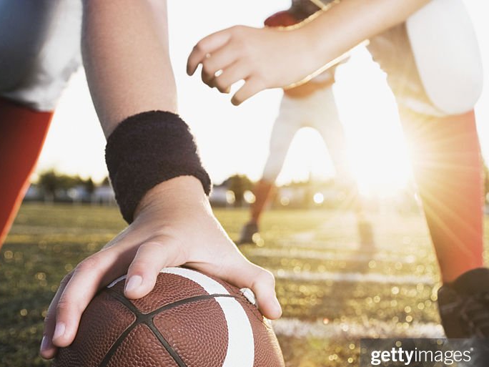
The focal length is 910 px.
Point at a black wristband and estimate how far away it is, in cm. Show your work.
Location: (149, 156)
Edges: (111, 184), (188, 128)
Span in the image = sqrt((188 - 111)^2 + (184 - 128)^2) = 95 px
True span: about 7.6 cm
Distance = focal length * true span / span in the image = 910 * 7.6 / 95 = 72.8 cm
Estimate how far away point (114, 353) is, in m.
0.728
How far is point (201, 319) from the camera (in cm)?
74.5
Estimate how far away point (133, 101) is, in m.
0.746
